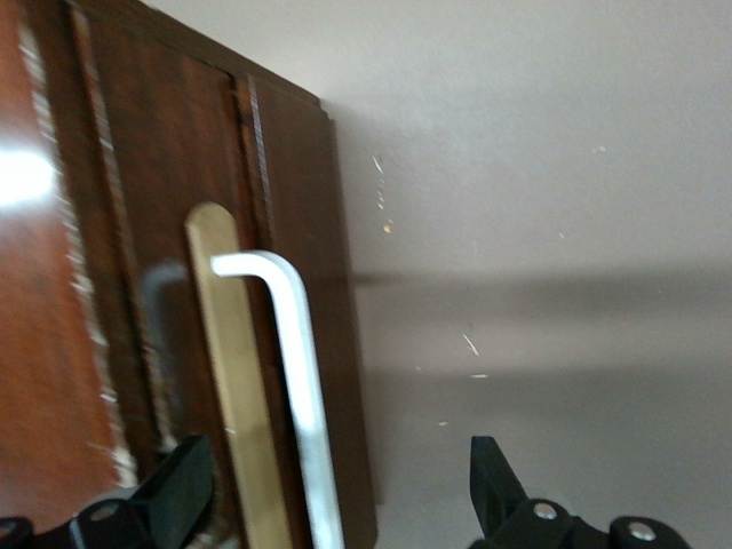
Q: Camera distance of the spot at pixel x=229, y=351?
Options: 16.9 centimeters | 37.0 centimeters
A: 16.9 centimeters
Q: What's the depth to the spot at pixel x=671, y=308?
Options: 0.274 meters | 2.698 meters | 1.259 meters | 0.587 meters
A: 0.274 meters
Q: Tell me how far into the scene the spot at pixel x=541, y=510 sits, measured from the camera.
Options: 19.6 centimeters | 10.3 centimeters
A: 10.3 centimeters
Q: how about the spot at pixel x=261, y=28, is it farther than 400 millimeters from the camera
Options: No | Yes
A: No
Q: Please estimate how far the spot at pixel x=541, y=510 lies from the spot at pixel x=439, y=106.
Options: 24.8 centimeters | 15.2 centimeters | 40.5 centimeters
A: 24.8 centimeters
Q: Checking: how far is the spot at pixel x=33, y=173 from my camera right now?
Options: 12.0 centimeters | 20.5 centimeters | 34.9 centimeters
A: 12.0 centimeters
